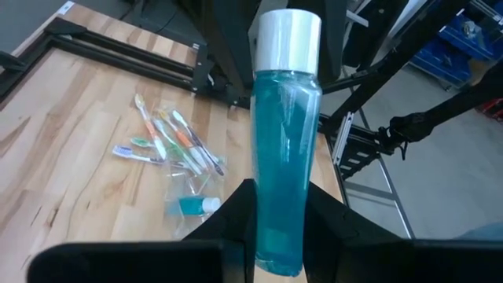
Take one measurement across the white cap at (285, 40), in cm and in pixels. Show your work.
Physical size ≈ 2.0 cm
Edge pixels: (258, 39), (318, 43)
Apparent size = √((318 − 258)² + (43 − 39)²) = 60 px
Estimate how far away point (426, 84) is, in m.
4.404
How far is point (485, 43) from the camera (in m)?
4.079
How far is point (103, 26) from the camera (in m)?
0.642
